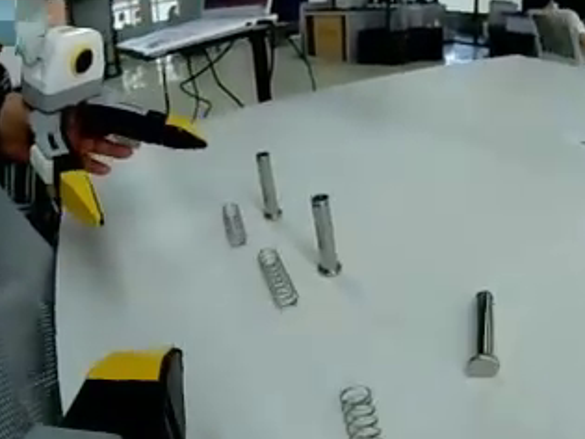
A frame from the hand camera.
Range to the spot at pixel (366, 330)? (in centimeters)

23.9

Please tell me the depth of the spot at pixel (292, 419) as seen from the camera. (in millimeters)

188

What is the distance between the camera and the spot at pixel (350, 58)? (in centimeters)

418.0

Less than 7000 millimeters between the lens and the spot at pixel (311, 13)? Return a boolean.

True

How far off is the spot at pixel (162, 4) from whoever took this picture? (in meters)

5.003

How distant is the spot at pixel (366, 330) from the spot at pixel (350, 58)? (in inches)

173.5

